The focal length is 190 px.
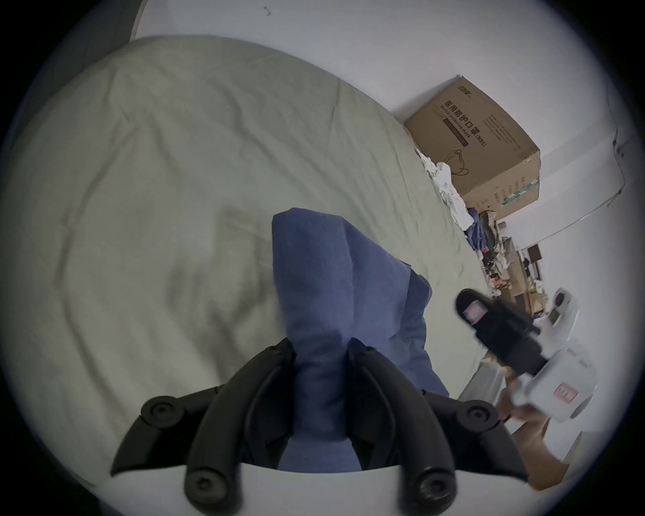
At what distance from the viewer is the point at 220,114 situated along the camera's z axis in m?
0.190

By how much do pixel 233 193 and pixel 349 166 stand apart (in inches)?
8.13

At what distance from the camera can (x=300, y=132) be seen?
10.31 inches

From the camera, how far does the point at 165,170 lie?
5.23 inches

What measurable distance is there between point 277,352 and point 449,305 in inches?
15.44

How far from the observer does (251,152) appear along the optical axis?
0.197m

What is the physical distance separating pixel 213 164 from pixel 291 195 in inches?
3.72

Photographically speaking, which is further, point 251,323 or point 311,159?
point 311,159

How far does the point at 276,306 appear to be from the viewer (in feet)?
0.512

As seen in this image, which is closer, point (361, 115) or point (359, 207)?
point (359, 207)

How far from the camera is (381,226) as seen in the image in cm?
28.2

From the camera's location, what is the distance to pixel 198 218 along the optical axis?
142mm

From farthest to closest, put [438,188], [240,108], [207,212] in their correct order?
[438,188]
[240,108]
[207,212]

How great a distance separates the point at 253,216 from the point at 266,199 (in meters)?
0.027

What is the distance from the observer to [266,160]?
0.672 feet

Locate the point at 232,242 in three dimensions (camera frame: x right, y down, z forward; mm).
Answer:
(-78, -15, 154)

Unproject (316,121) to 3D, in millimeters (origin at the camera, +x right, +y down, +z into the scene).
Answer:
(-10, -262, 304)

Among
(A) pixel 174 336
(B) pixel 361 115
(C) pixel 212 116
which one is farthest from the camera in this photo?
(B) pixel 361 115

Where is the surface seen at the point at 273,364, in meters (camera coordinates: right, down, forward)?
(-0.023, 0.049, 0.078)

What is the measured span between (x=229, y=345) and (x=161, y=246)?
0.318ft

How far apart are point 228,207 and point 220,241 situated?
36mm

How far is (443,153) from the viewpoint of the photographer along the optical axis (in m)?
0.689

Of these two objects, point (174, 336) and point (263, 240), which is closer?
point (174, 336)
